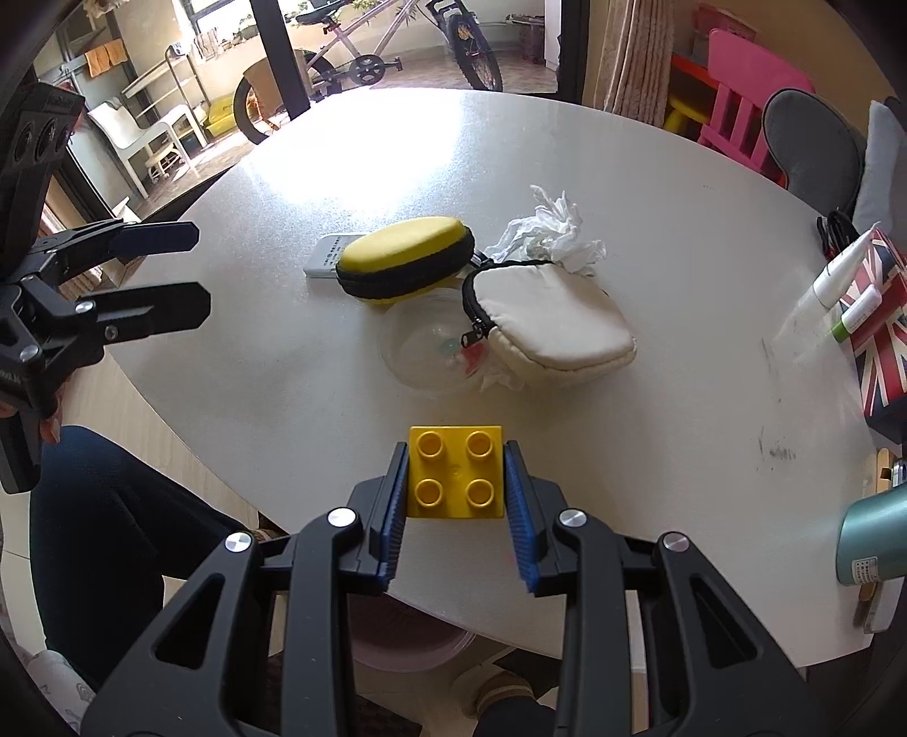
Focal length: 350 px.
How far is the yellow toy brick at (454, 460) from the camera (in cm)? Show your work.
True span ≈ 3.0 cm
Edge pixels: (454, 426), (455, 518)
Apparent span = √((455 − 454)² + (518 − 426)²) = 92 px
Distance from the camera = focal length × true span / apparent span = 350 × 3.0 / 92 = 11.4 cm
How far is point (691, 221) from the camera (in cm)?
23.0
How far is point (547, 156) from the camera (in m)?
0.28
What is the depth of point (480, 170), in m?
0.27
